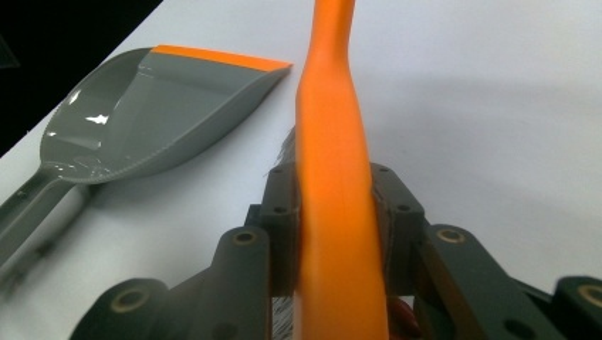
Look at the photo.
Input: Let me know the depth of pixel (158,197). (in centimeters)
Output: Depth: 20.1 cm.
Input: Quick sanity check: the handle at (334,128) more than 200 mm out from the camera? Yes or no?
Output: No
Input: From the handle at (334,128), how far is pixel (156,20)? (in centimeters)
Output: Just about 36.5 cm.
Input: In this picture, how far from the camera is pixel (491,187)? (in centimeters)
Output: Roughly 13.0 cm from the viewpoint.
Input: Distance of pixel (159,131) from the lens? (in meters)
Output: Somewhere near 0.237 m.
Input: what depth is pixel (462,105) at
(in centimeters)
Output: The depth is 15.5 cm.
